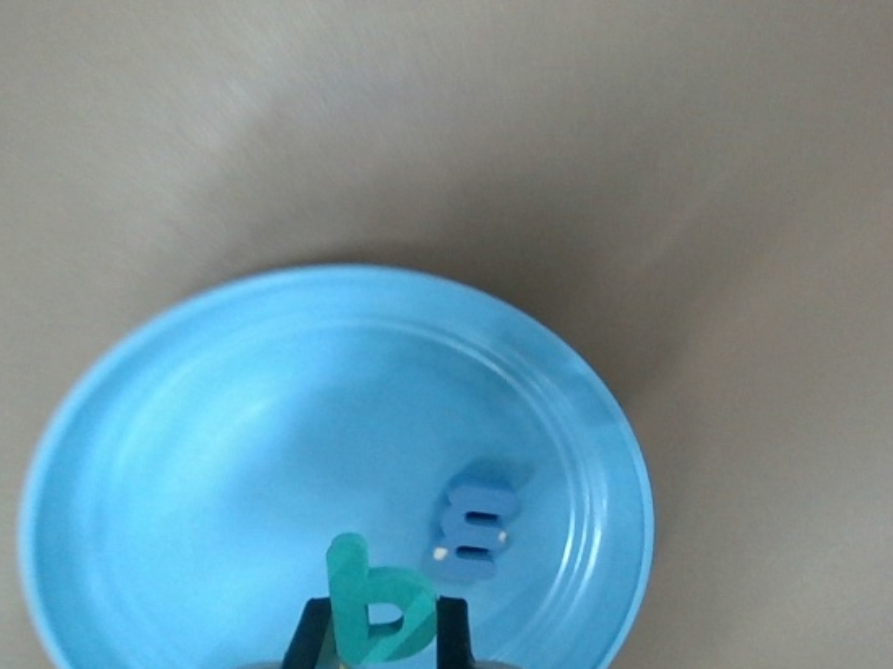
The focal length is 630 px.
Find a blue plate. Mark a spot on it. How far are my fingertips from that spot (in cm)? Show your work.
Where the fingertips would meet: pixel (384, 634), depth ~ 16.4 cm
Blue plate: pixel (297, 406), depth ~ 20.1 cm
Forward = object depth - fingertip depth = 20.1 - 16.4 = 3.7 cm
Right of the fingertips ~ -3.0 cm
Down from the fingertips ~ -5.9 cm
Total distance = sqrt(forward**2 + right**2 + down**2) = sqrt(3.7**2 + (-3.0)**2 + (-5.9)**2) = 7.6 cm
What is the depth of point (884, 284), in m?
0.215
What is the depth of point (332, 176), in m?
0.185
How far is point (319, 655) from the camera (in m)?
0.136
